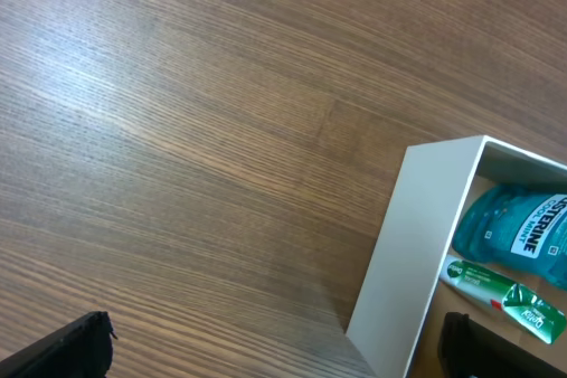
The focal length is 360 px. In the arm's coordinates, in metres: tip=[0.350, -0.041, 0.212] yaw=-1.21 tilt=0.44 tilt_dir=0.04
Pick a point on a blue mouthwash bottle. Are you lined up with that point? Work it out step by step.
Blue mouthwash bottle: at (559, 236)
Going straight down, the gripper lands at: (239, 229)
Gap right in the image: about 0.208 m
Gap up in the image: about 0.006 m
Image right, in the arm's axes = (cos(yaw), sin(yaw)) = (cos(-1.21), sin(-1.21)) = (0.353, -0.936)
Image up, in the arm's axes = (-sin(yaw), cos(yaw)) = (0.936, 0.353)
Move = gap right * image right + gap up * image up = 0.208 * (0.353, -0.936) + 0.006 * (0.936, 0.353) = (0.079, -0.193) m
Target = tip + move = (0.350, -0.041) + (0.079, -0.193) = (0.429, -0.234) m
Length of the move = sqrt(0.079^2 + (-0.193)^2) = 0.209 m
Lined up (within 0.02 m)? 0.209 >= 0.02, so no
